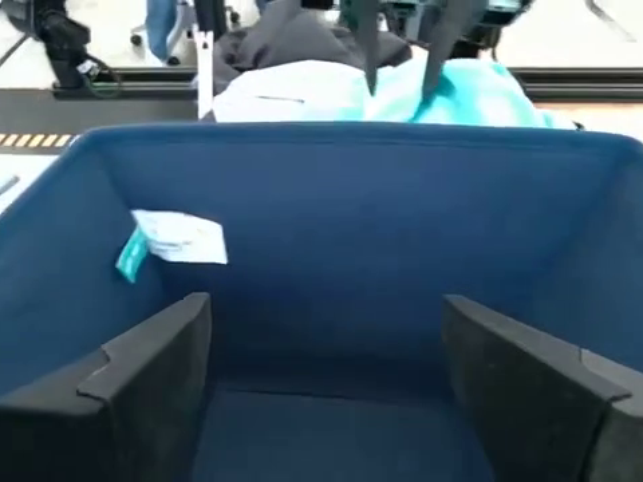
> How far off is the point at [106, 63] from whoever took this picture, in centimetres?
about 70.8 cm
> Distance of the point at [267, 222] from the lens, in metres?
about 0.237 m
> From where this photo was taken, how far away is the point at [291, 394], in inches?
about 14.2 in
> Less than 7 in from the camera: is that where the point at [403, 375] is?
no
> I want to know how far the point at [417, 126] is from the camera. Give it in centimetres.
about 20.1 cm
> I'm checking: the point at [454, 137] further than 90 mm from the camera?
yes
